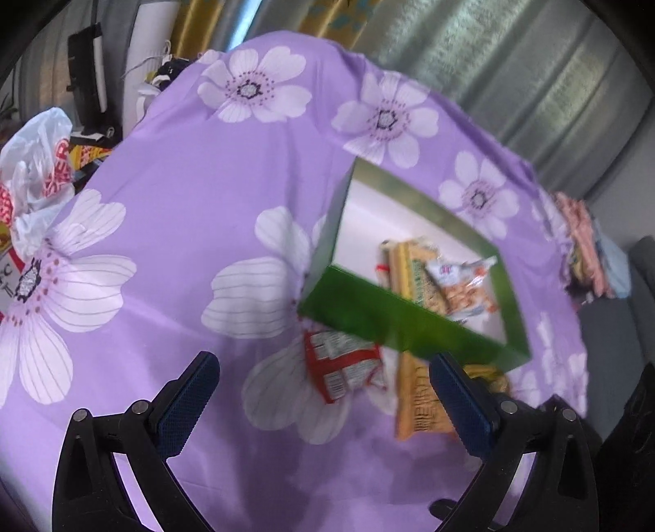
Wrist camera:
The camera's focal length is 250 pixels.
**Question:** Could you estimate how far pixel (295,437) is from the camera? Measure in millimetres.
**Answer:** Its depth is about 156 millimetres.

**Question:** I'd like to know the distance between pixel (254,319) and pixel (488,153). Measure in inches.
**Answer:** Close to 24.5 inches.

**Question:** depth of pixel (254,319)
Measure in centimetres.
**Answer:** Looks like 19.7 centimetres.

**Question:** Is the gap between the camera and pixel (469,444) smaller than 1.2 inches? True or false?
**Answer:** False.

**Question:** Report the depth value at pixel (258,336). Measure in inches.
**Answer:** Pixel (258,336) sits about 7.5 inches away.

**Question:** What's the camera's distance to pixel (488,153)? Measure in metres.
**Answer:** It's about 0.459 metres away.

